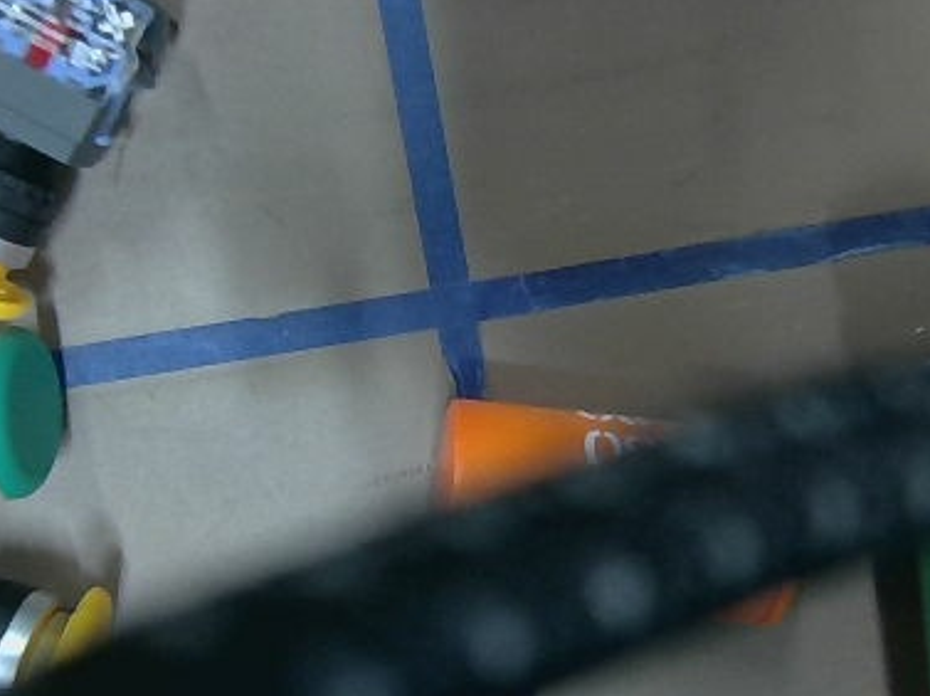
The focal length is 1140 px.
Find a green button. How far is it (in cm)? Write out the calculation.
Pixel: (13, 401)
Edge pixels: (11, 329), (11, 497)
Size in the image = 497 - 329 = 168 px
Physical size ≈ 3.7 cm
Depth = focal length × physical size / size in the image = 1140 × 3.7 / 168 = 25.1 cm
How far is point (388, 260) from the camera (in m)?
0.279
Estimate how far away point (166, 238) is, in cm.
27.4
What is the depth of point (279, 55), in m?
0.269
